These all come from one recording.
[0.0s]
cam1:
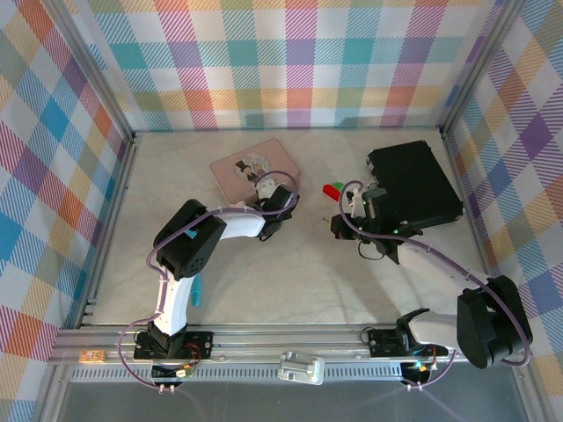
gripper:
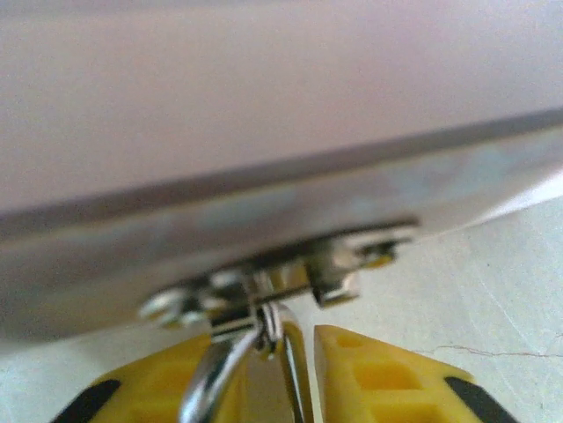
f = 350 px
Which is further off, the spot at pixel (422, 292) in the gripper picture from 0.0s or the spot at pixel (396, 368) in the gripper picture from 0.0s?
The spot at pixel (422, 292) in the gripper picture from 0.0s.
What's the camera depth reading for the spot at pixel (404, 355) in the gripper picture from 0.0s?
2.8 inches.
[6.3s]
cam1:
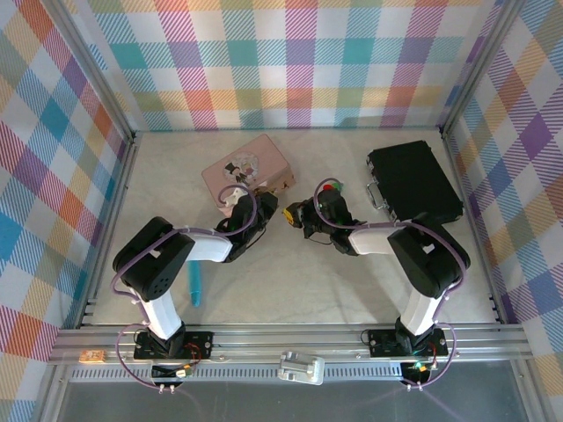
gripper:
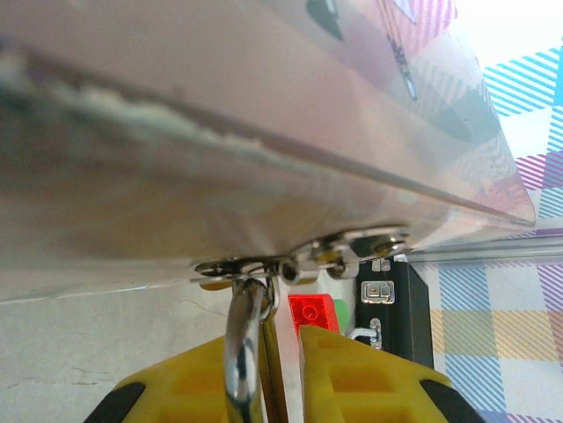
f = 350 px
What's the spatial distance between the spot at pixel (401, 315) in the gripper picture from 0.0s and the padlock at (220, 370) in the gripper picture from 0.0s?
2.5 inches.
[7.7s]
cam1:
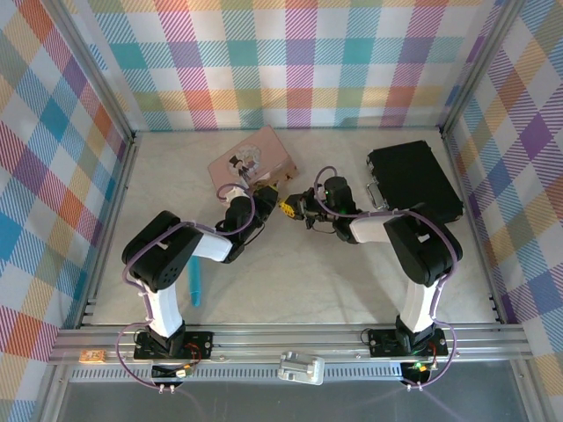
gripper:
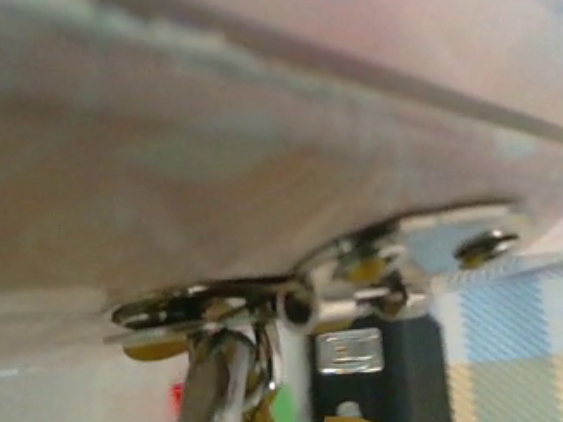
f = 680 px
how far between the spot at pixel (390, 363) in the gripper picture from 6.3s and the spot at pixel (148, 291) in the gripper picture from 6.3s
5.0 inches.
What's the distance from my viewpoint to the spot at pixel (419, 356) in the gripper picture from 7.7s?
18.8 inches.
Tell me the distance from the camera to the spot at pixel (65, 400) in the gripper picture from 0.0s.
3.3 inches.
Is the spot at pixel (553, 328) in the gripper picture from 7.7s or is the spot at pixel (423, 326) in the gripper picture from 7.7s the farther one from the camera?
The spot at pixel (553, 328) in the gripper picture from 7.7s.
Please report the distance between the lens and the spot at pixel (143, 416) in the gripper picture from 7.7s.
10.1 inches.
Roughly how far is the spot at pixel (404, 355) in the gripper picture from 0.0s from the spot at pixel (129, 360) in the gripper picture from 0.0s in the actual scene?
2.7 inches.
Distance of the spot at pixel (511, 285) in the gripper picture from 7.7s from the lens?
30.8 inches.
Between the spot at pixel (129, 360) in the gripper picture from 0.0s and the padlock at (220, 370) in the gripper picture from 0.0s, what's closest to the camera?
The padlock at (220, 370) in the gripper picture from 0.0s.
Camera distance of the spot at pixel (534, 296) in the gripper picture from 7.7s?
30.2 inches.
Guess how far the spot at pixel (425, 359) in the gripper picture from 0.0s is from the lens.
2.8 inches.
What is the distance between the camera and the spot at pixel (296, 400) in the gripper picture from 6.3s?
11.0 inches.
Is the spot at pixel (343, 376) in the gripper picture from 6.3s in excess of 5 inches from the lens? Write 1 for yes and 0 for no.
0
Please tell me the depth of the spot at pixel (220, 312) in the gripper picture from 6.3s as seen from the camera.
8.3 inches.
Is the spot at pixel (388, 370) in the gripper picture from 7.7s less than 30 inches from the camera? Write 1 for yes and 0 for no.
1
